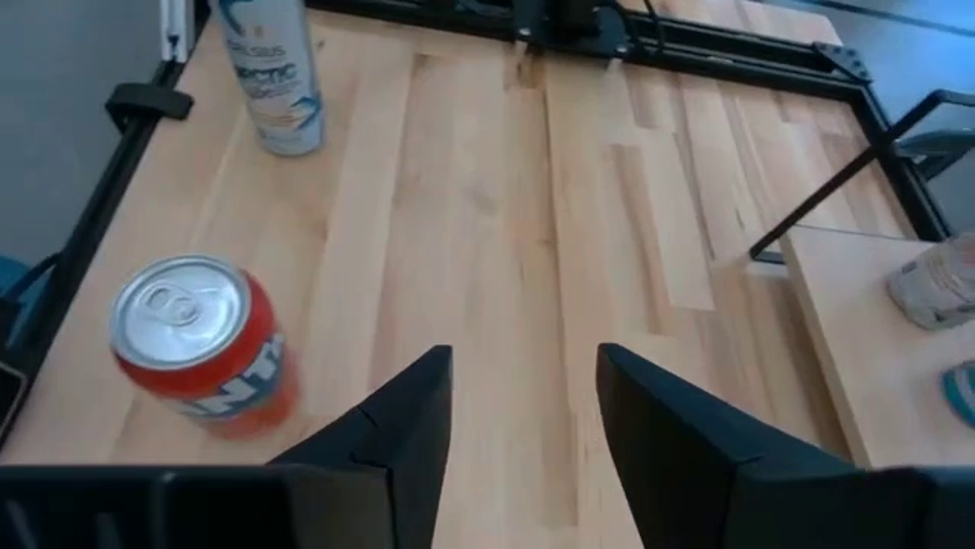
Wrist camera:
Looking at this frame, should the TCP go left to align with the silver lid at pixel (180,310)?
Yes

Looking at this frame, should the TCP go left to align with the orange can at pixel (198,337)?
Yes

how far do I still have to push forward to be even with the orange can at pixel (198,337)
~8.6cm

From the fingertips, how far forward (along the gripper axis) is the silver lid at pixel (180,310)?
~9.3cm

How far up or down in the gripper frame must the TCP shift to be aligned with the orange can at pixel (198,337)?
Down by 4.0cm

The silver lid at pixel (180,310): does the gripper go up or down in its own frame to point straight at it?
Down

